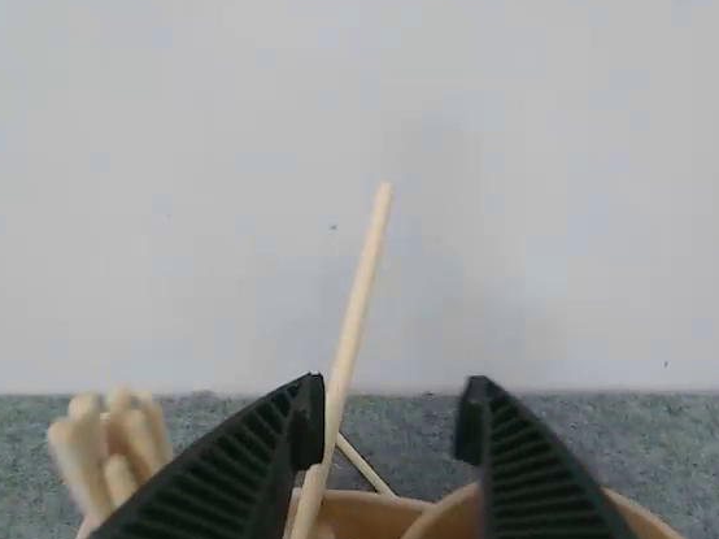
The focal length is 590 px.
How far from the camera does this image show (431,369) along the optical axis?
394mm

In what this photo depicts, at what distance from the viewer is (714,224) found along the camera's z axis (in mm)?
318

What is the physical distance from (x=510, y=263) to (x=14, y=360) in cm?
30.8

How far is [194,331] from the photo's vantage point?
0.36 metres

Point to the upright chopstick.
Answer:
(358, 288)

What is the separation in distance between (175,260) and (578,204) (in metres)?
0.22

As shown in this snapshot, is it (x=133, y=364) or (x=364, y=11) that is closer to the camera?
(x=364, y=11)

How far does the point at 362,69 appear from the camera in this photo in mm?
257

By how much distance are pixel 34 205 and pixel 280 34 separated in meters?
0.15

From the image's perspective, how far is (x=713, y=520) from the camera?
1.065 feet

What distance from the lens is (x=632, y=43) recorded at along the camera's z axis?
25.4 cm

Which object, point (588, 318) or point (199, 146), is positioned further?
point (588, 318)

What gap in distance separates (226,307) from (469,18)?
20.4cm

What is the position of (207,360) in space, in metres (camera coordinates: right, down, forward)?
(-0.098, 0.059, 0.379)

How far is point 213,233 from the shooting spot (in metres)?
0.31

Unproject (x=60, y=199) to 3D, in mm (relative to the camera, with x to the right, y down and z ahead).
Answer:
(-150, -35, 295)

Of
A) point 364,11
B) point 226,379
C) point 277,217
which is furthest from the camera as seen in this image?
point 226,379

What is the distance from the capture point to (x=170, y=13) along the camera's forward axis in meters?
0.24

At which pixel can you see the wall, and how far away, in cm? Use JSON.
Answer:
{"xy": [361, 94], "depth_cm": 26.5}
